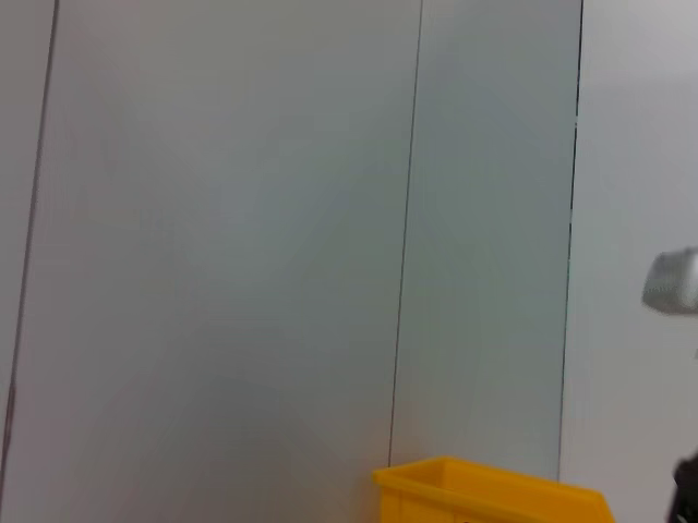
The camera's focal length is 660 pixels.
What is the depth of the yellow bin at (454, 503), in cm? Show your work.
Physical size ≈ 21.2 cm
Edge pixels: (382, 490), (591, 490)
Size in pixels = 591 − 382 = 209 px
Depth = focal length × physical size ÷ size in pixels = 660 × 21.2 ÷ 209 = 66.9 cm
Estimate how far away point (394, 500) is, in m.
0.673
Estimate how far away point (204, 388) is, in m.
0.573
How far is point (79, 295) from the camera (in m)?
0.497
